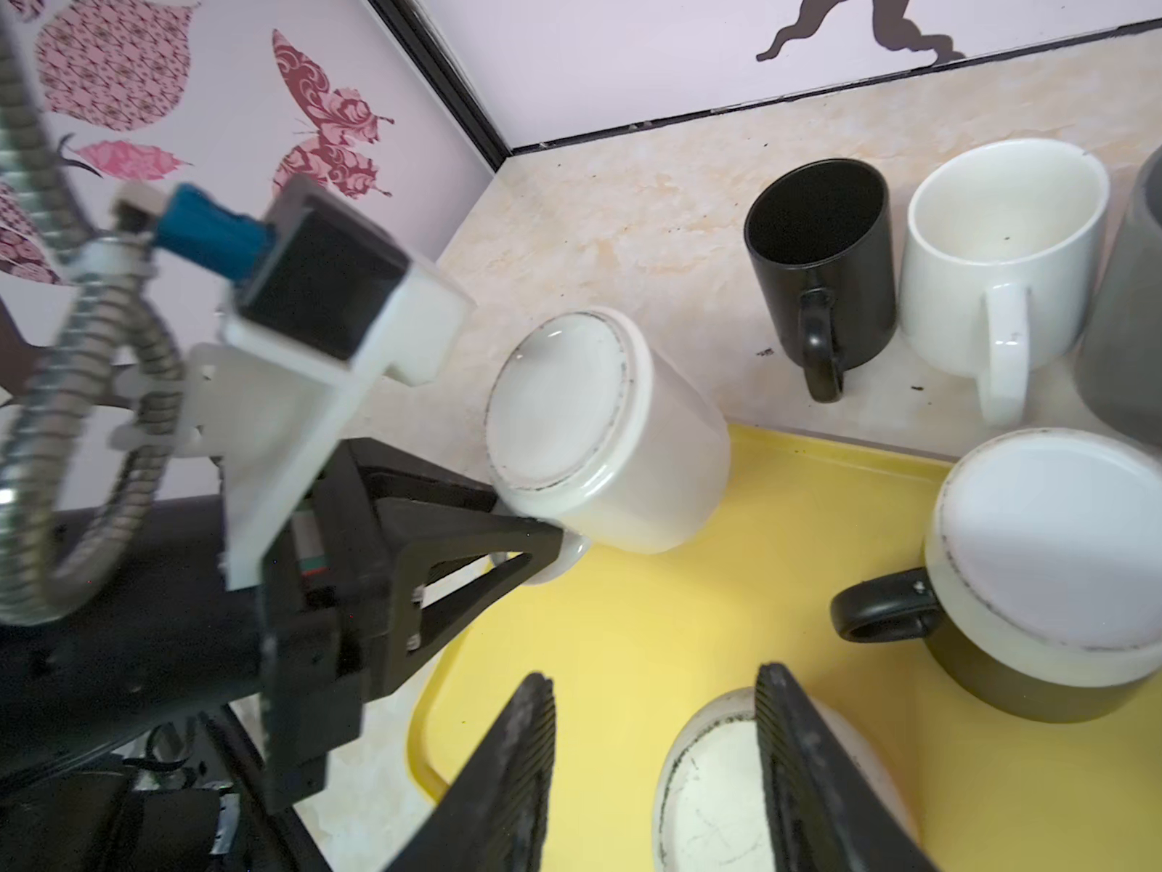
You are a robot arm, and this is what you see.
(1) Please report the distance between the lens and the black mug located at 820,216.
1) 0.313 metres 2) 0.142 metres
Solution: 1
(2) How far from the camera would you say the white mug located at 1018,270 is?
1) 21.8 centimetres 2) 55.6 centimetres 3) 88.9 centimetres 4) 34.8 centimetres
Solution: 1
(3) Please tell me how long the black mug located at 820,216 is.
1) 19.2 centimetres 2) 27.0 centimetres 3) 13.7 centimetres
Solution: 3
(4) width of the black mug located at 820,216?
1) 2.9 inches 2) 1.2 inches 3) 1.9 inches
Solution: 1
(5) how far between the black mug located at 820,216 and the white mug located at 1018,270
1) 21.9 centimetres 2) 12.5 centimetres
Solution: 2
